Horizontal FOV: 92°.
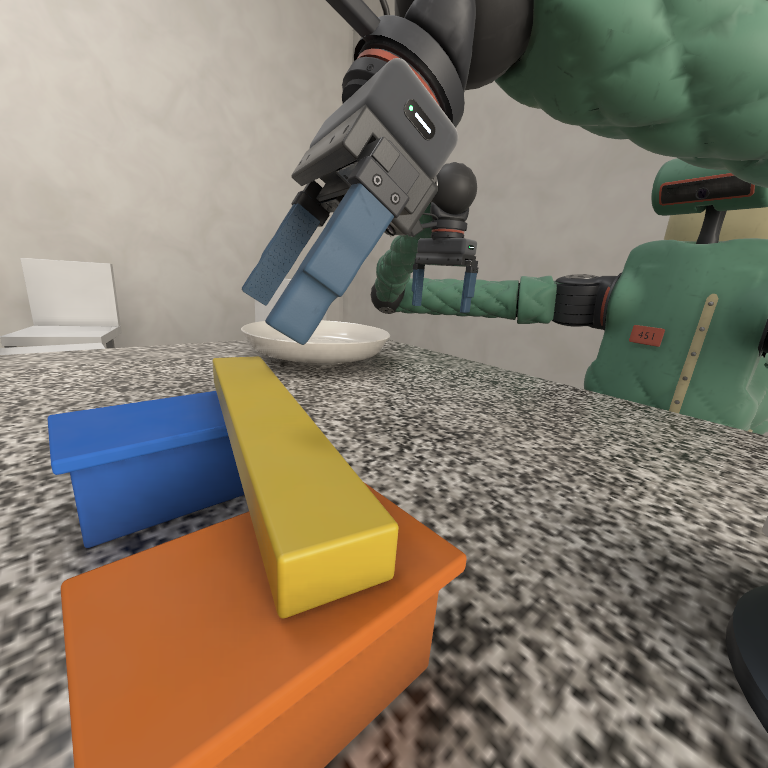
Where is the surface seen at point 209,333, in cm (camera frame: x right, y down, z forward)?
(-188.2, -54.5, 397.0)

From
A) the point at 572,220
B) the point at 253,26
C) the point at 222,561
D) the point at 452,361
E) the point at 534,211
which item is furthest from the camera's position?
the point at 253,26

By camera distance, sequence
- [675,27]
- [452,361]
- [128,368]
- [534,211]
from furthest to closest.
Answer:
1. [534,211]
2. [452,361]
3. [128,368]
4. [675,27]

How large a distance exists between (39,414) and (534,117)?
359.2cm

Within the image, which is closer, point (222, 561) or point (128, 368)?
point (222, 561)

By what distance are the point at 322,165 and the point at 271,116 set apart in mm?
4640

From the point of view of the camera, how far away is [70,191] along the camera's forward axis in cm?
297.7

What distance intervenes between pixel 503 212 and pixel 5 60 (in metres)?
3.82

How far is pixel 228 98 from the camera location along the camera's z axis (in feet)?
11.59

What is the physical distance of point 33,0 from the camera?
102.56 inches

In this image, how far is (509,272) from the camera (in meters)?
3.19

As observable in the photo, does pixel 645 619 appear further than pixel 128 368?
No

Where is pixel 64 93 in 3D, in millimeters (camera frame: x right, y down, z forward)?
(-2445, -2224, 2818)

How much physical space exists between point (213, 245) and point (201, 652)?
4.32 metres

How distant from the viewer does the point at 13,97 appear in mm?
2658

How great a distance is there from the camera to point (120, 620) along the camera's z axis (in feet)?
0.33

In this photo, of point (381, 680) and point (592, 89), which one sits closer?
point (381, 680)

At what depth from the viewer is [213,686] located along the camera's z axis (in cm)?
8.7

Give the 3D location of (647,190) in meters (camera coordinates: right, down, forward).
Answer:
(1.720, -1.263, 2.403)

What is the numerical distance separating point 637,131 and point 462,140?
12.403 ft

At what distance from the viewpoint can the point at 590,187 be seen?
8.667 ft

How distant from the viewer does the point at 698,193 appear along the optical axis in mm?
756

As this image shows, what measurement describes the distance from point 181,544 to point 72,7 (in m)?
4.46
